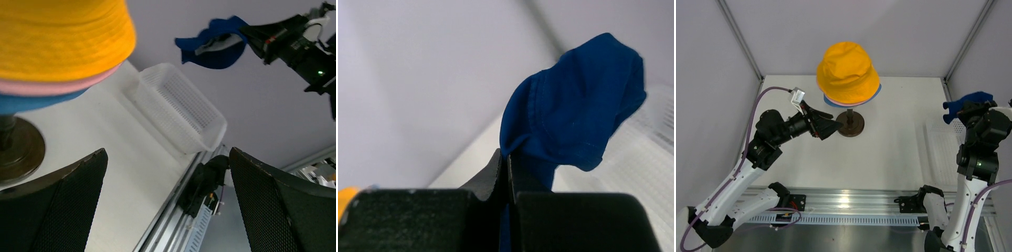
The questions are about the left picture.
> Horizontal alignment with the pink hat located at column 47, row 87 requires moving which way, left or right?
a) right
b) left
b
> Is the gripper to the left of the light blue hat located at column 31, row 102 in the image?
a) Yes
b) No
b
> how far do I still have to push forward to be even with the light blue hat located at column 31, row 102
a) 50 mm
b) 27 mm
a
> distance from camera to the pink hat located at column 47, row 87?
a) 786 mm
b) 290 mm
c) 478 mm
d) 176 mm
d
